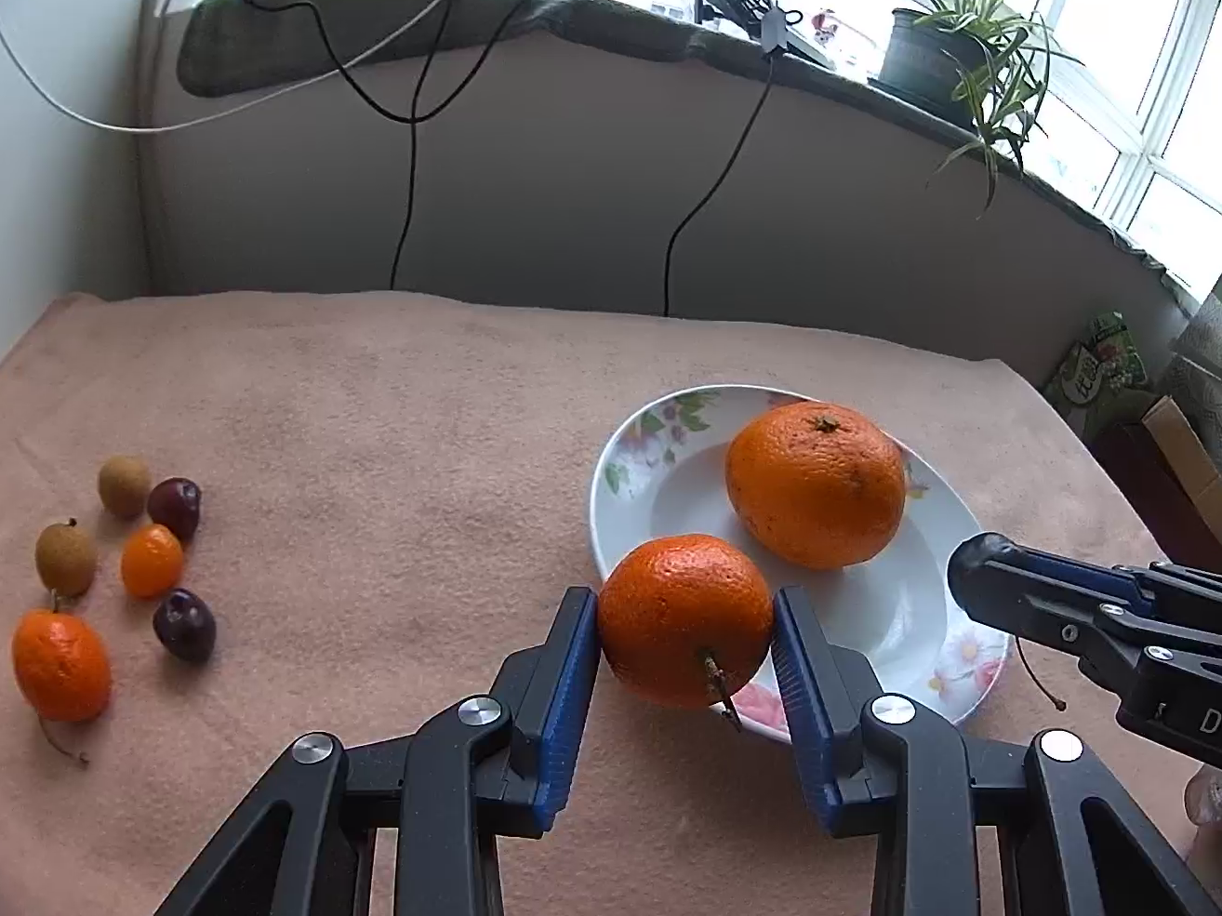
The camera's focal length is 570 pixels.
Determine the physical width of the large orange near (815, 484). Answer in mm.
72 mm
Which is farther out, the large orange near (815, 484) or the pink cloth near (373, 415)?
The pink cloth
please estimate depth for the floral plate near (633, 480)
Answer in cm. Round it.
22 cm
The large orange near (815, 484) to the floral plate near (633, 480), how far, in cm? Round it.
7 cm
